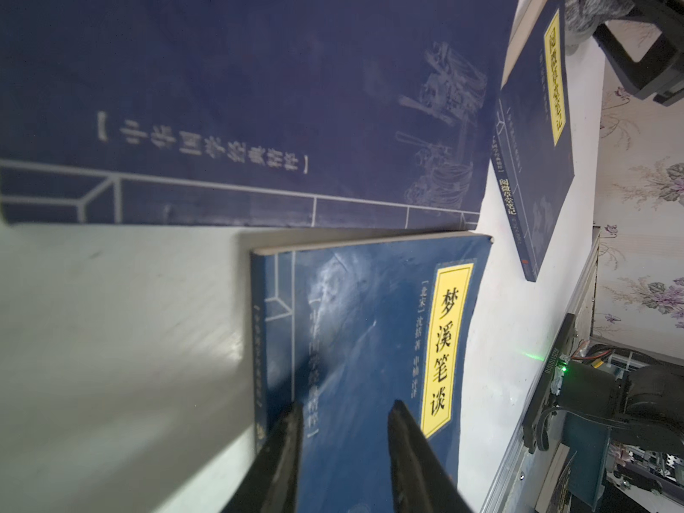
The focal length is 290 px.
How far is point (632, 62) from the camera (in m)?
0.251
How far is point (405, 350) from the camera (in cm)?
13.5
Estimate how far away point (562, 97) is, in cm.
24.5
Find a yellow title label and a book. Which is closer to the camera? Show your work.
Yellow title label: pixel (449, 293), depth ≈ 15.3 cm
Book: pixel (361, 311), depth ≈ 11.1 cm
Compare the depths: 11.1 < 15.3
Answer: book
